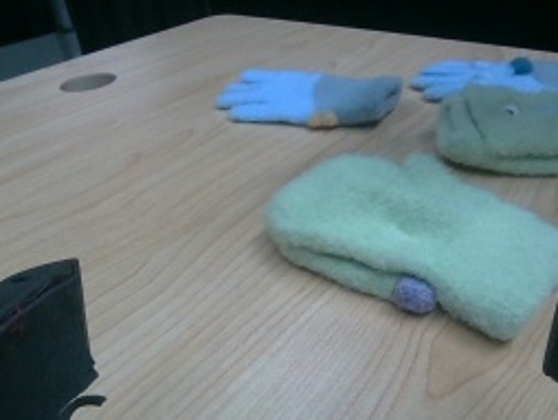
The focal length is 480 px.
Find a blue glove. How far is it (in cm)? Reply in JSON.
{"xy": [313, 100], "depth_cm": 32.1}
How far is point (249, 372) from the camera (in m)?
0.161
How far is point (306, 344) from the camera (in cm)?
16.9
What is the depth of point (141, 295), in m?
0.195
